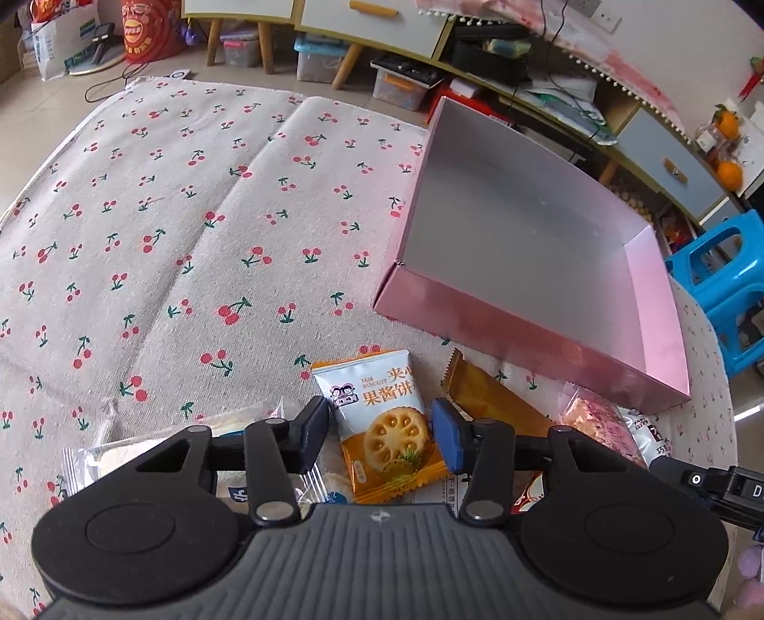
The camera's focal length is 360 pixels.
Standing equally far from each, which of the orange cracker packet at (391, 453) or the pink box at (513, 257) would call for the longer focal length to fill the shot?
The orange cracker packet.
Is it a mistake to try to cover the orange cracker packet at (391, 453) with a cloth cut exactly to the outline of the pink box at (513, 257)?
No.
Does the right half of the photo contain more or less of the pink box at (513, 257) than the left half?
More.
